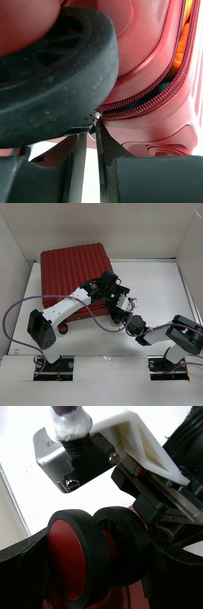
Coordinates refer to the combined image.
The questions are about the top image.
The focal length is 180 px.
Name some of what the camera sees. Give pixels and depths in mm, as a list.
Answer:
- zip (151, 101): 118 mm

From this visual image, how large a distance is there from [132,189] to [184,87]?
3.83 inches

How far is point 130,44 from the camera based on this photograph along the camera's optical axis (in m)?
0.10

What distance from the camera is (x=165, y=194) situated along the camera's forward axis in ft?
0.10

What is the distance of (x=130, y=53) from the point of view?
3.97 inches

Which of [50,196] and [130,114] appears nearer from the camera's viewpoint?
[50,196]

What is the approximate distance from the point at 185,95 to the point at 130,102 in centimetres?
4.0

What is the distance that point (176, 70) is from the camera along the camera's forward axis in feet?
0.40

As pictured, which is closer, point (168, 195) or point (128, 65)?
point (168, 195)

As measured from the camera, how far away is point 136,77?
4.15 inches

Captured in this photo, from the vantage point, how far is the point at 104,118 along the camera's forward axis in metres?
0.13

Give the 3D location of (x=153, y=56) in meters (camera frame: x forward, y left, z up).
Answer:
(0.105, -0.031, 0.027)

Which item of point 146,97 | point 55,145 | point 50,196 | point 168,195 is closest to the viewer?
point 168,195

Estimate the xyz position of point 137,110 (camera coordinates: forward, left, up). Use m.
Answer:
(0.120, -0.024, -0.006)

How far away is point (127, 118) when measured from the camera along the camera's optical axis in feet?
0.42

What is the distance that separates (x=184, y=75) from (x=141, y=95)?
3.2 cm

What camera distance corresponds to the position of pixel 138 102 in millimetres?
118
